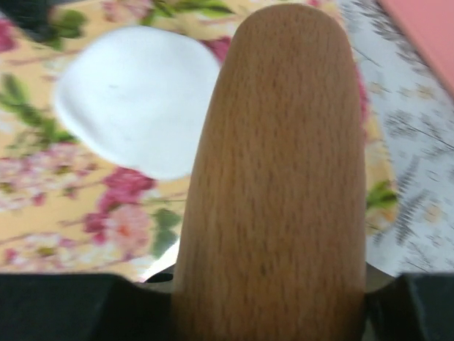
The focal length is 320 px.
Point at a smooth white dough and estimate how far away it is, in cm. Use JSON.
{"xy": [135, 89], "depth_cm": 21.3}
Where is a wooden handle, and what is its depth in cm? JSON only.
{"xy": [268, 293], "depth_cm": 5.2}
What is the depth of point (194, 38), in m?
0.23
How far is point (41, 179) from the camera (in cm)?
21.7
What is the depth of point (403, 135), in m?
0.25
